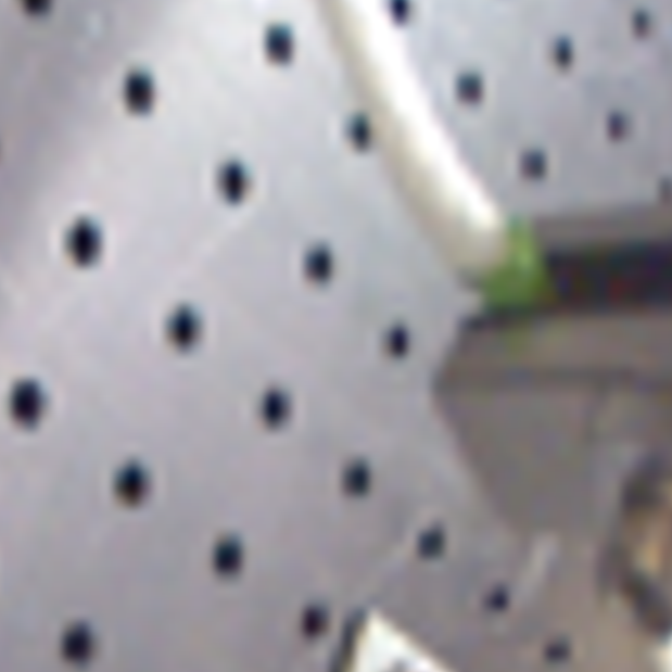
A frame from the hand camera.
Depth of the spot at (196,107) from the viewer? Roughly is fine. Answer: 25 centimetres
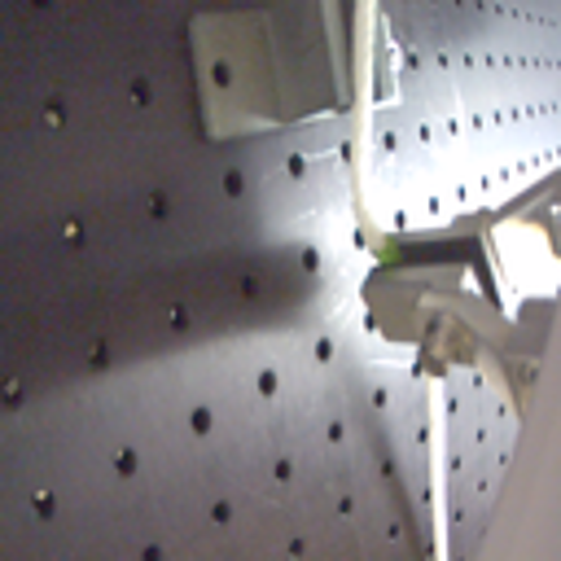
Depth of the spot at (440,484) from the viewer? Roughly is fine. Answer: 19 centimetres
